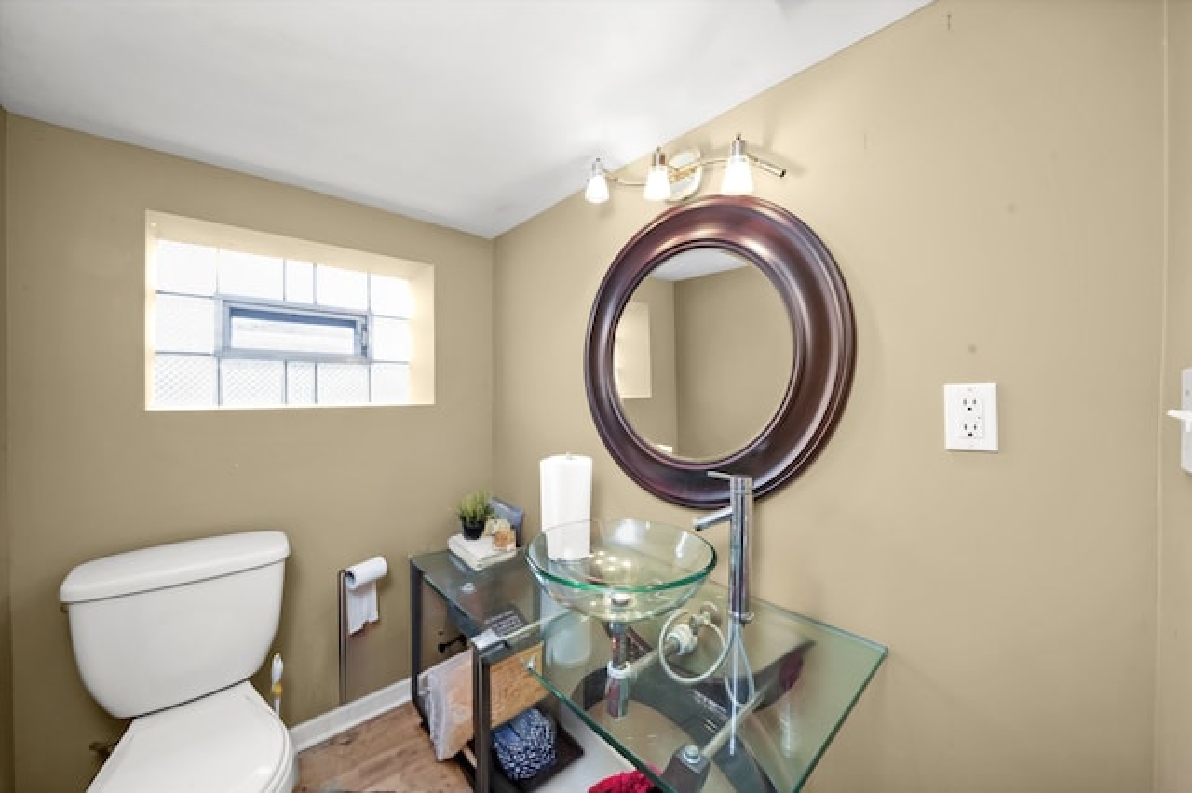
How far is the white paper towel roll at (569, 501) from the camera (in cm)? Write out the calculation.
Opposite edges: (567, 454), (567, 561)
True span ≈ 36.3 cm
Span in pixels = 561 - 454 = 107 px
Focal length ≈ 430 px
Depth = focal length × true span / span in pixels = 430 × 36.3 / 107 = 145.9 cm
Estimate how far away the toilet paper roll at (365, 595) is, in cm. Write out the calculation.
Opposite edges: (359, 562), (362, 630)
True span ≈ 27.1 cm
Span in pixels = √((362 - 359)² + (630 - 562)²) = 68 px
Depth = focal length × true span / span in pixels = 430 × 27.1 / 68 = 171.4 cm
